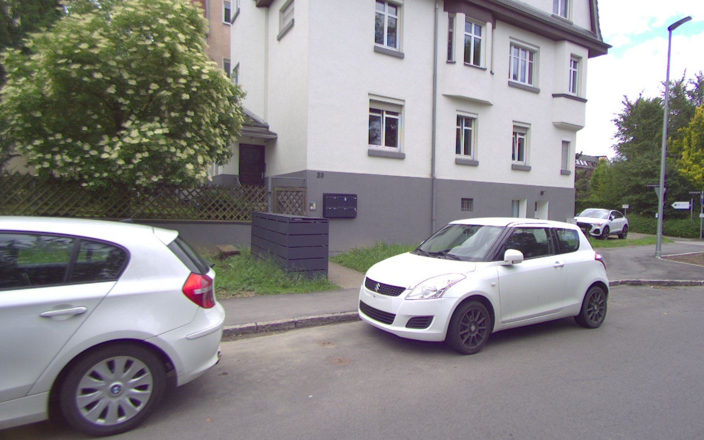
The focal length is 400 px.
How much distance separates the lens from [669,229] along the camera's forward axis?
27199 millimetres

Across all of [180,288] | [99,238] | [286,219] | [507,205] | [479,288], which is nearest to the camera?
[180,288]

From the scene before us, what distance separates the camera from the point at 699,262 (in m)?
13.7

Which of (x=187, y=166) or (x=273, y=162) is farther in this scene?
(x=273, y=162)

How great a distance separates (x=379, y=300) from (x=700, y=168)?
32372 mm

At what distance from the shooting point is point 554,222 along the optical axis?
18.2 meters

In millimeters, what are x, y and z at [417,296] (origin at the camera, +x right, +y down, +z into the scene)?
(730, 824, 4413)

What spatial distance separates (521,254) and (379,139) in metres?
8.99

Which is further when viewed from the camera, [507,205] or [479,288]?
[507,205]

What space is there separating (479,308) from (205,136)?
8.91 m

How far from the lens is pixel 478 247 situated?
249 inches

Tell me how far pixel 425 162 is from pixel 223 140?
706 centimetres

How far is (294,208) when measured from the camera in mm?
11608

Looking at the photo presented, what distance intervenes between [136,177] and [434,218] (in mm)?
9866

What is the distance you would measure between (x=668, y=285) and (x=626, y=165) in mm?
25090

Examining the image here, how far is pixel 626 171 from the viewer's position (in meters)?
33.2

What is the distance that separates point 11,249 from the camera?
8738mm

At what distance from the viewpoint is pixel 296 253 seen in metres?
7.39

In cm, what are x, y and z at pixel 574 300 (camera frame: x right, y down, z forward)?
(302, 105, 532)

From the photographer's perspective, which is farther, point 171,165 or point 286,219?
point 286,219

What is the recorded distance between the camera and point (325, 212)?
12.4 metres

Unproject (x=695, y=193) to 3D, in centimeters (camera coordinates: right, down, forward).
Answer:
(2302, -171, 2596)

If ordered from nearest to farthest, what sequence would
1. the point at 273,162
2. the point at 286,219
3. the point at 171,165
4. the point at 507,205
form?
the point at 171,165 → the point at 286,219 → the point at 273,162 → the point at 507,205
